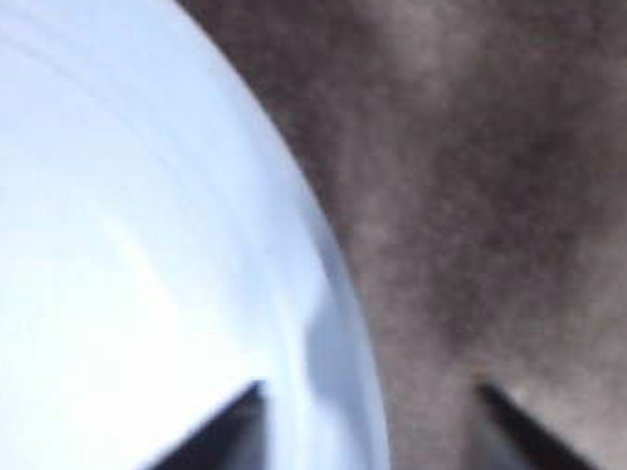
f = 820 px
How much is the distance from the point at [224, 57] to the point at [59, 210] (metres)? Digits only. 0.04
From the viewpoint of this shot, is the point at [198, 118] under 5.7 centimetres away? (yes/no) no
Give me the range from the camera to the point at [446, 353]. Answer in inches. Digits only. 5
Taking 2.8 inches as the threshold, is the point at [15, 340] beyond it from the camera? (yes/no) yes
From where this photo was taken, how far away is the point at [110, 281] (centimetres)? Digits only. 14
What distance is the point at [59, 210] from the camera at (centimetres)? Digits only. 14
